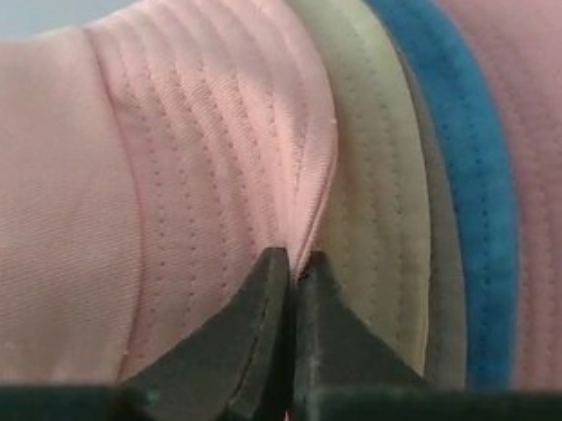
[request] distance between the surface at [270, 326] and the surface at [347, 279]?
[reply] 4.1 cm.
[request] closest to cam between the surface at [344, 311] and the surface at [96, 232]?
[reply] The surface at [344, 311].
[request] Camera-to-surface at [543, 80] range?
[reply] 16.4 cm.
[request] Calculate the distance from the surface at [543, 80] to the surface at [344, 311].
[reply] 9.0 cm.
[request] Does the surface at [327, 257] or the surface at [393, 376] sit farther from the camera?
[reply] The surface at [327, 257].
